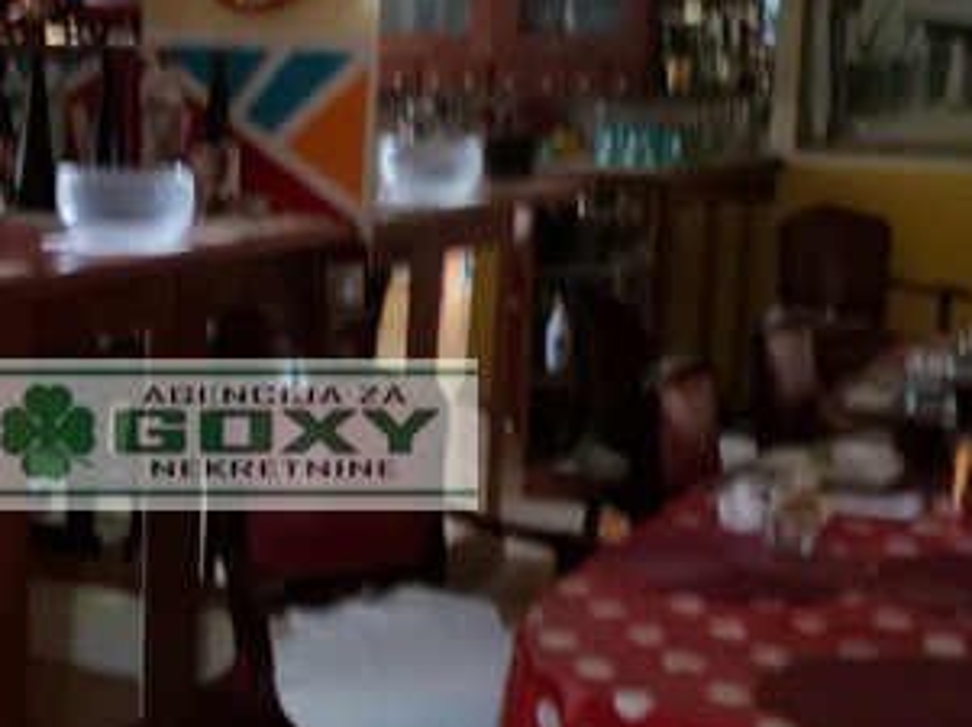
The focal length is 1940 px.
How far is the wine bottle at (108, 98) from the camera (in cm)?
432.0
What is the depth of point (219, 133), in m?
3.924
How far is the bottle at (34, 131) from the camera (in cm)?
417.3
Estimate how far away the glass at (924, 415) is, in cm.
323.3
